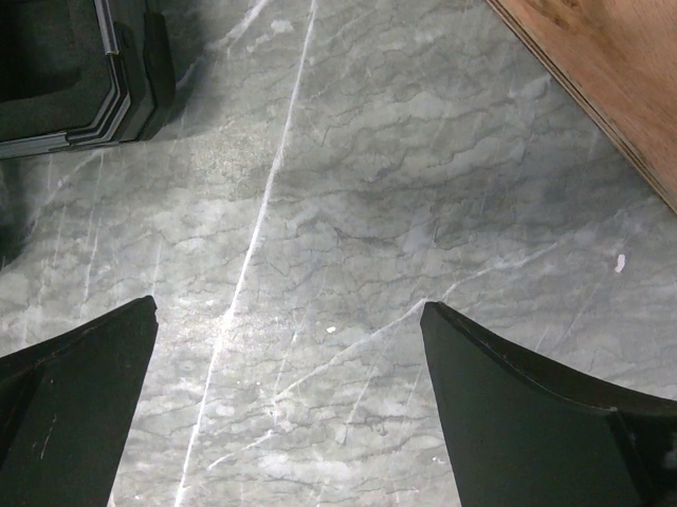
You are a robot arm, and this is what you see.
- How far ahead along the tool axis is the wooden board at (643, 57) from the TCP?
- Roughly 7.9 cm ahead of the tips.
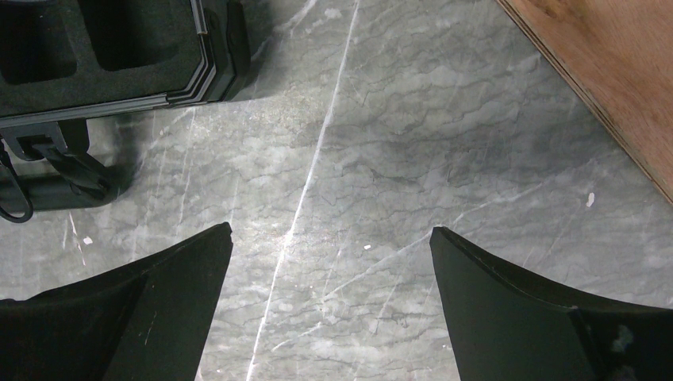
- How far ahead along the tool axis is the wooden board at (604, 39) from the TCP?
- Roughly 7.5 cm ahead of the tips.
